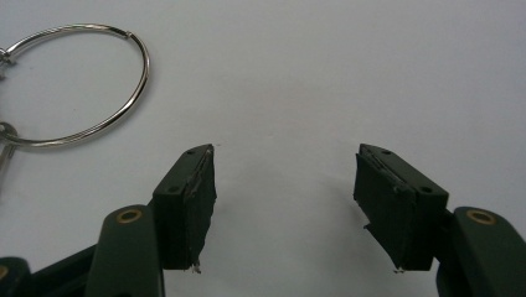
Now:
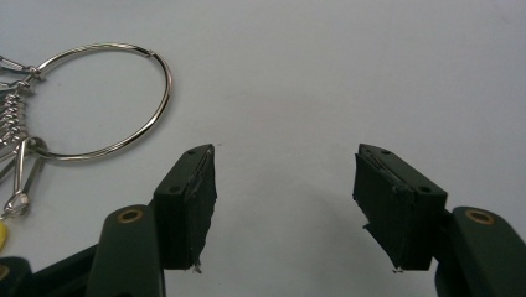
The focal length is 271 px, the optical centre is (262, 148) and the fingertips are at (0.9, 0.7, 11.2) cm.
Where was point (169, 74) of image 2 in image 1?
[147, 56]
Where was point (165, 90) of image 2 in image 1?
[143, 73]
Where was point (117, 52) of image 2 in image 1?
[92, 34]
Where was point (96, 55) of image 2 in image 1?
[70, 36]
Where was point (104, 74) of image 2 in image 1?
[79, 57]
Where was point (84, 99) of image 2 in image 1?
[58, 83]
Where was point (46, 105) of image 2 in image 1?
[17, 90]
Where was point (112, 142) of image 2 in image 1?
[87, 127]
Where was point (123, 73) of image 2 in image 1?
[99, 55]
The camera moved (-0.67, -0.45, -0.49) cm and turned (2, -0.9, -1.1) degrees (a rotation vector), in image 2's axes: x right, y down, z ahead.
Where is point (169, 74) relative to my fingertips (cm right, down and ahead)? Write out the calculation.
In image 1: (147, 56)
Lens distortion: small
Without the rotation = (147, 56) rotated by (-2, 0.9, 1.1) degrees = (155, 65)
Parallax in x = 155 - 169 = -14 px
Pixels from centre = 155 - 262 = -107 px
Depth = (focal length * move right - pixels from centre * move ahead) / parallax = (271 * (-0.67) - (-107) * (-0.49)) / (-14) = (-181.57 - 52.43) / (-14) = -234 / (-14) = 16.7 cm
Right of the camera = (x - centre x) * depth / focal length = (169 - 262) * 16.7 / 271 = -5.7 cm
Down from the camera = (y - centre y) * depth / focal length = (74 - 148) * 16.7 / 271 = -4.6 cm
Offset = (right, down, depth) - fingertips = (-5.7, -4.6, 16.7) - (0.9, 0.7, 11.2) = (-6.6, -5.3, 5.5) cm
If I closed now, would that point be between the fingertips? no
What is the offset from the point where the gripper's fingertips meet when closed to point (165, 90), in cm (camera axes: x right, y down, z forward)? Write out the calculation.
In image 1: (143, 73)
Lens distortion: small
Without the rotation = (143, 73) rotated by (-2, 0.9, 1.1) degrees = (150, 81)
Parallax in x = 150 - 165 = -15 px
Pixels from centre = 150 - 262 = -112 px
Depth = (focal length * move right - pixels from centre * move ahead) / parallax = (271 * (-0.67) - (-112) * (-0.49)) / (-15) = (-181.57 - 54.88) / (-15) = -236.45 / (-15) = 15.8 cm
Right of the camera = (x - centre x) * depth / focal length = (165 - 262) * 15.8 / 271 = -5.7 cm
Down from the camera = (y - centre y) * depth / focal length = (90 - 148) * 15.8 / 271 = -3.4 cm
Offset = (right, down, depth) - fingertips = (-5.7, -3.4, 15.8) - (0.9, 0.7, 11.2) = (-6.6, -4.1, 4.6) cm
If I closed now, would that point be between the fingertips? no
